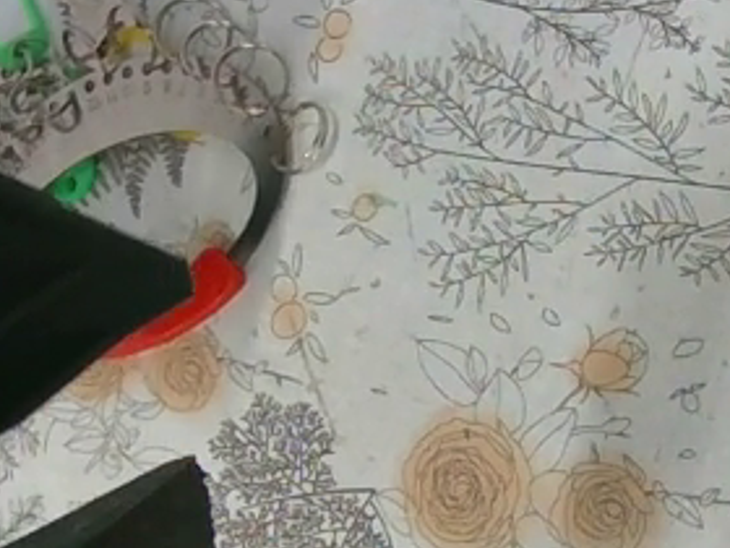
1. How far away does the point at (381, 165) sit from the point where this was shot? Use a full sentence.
Along the camera's viewing axis, the point at (381, 165) is 34.1 cm out.
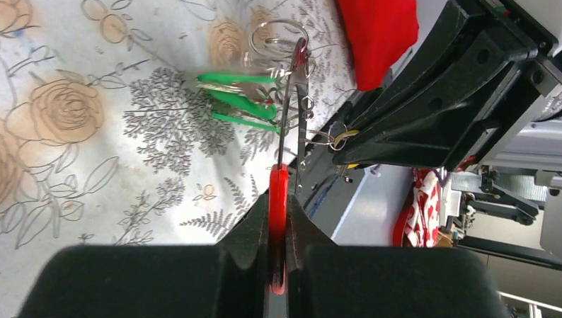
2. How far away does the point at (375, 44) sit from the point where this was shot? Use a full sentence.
Along the camera's viewing axis, the point at (375, 44) is 33.3 cm out.
